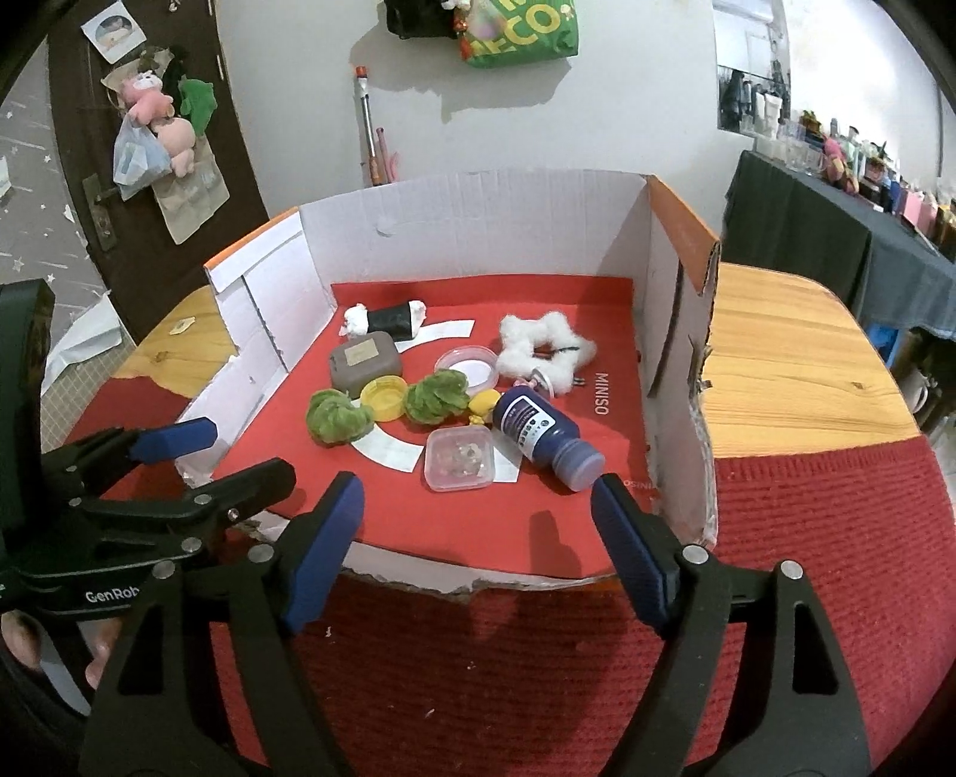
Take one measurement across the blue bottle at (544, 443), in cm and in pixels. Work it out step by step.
True span ≈ 2.6 cm
Edge pixels: (530, 461), (566, 416)
Span in pixels = √((566 − 530)² + (461 − 416)²) = 58 px
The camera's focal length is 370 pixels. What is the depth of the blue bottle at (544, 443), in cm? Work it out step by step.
Distance = focal length × true span / span in pixels = 370 × 2.6 / 58 = 16.6 cm
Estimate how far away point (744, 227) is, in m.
0.857
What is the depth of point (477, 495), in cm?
17.0
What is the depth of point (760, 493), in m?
0.142
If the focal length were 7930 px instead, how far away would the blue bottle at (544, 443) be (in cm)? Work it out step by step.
Distance = focal length × true span / span in pixels = 7930 × 2.6 / 58 = 355.5 cm
